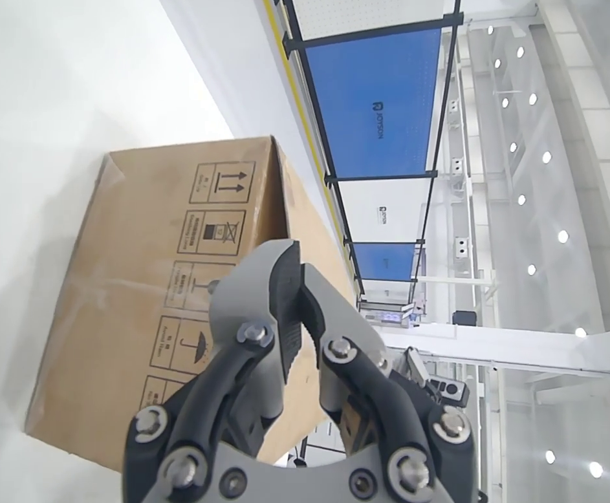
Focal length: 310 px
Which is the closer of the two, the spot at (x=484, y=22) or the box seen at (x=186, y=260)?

Closer: the box seen at (x=186, y=260)

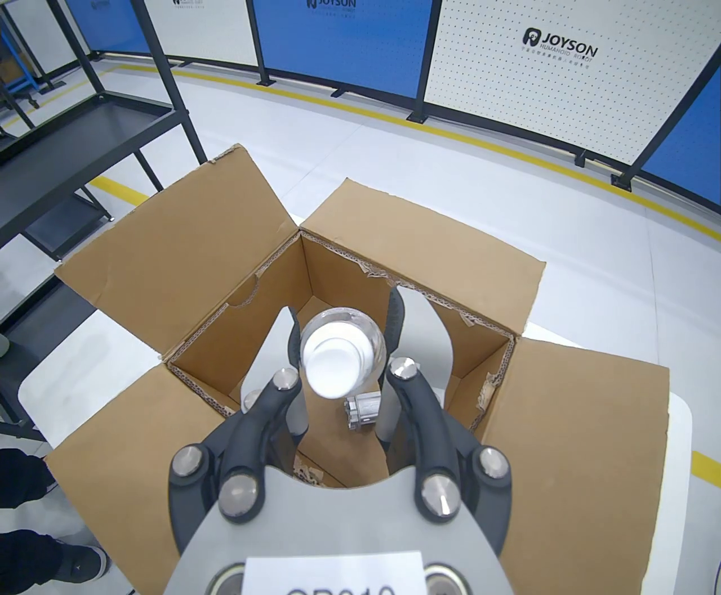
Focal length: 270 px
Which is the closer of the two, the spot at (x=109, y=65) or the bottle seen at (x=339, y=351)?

Closer: the bottle seen at (x=339, y=351)

